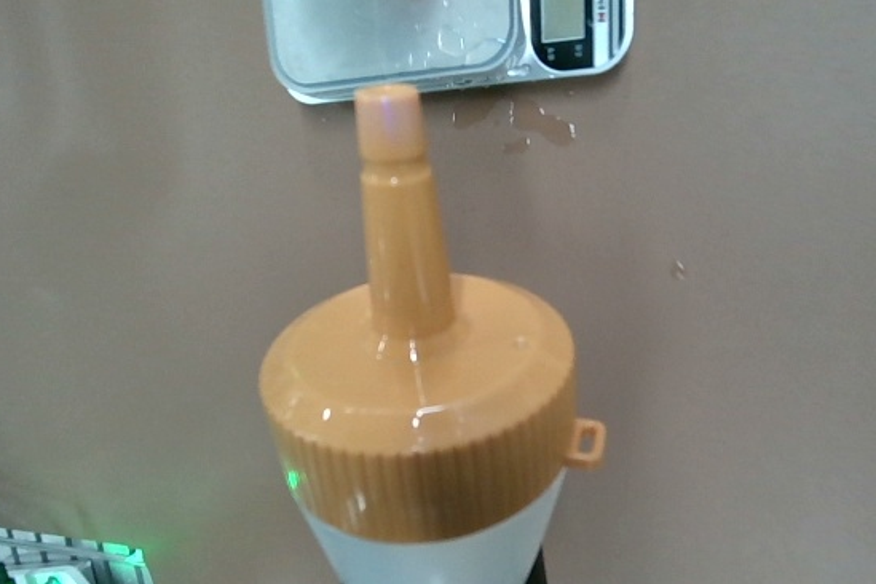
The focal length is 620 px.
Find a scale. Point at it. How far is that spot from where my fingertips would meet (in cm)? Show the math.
Where the fingertips would meet: at (456, 572), depth ~ 16.4 cm
Scale: at (444, 32), depth ~ 31.7 cm
Forward = object depth - fingertip depth = 31.7 - 16.4 = 15.3 cm
Right of the fingertips ~ -1.6 cm
Down from the fingertips ~ -22.2 cm
Straight-line distance = sqrt(forward**2 + right**2 + down**2) = sqrt(15.3**2 + (-1.6)**2 + (-22.2)**2) = 27.0 cm
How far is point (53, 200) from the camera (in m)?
0.47
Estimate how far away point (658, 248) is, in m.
0.35
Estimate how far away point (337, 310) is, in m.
0.11
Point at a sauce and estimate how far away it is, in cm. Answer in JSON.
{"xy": [418, 407], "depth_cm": 9.0}
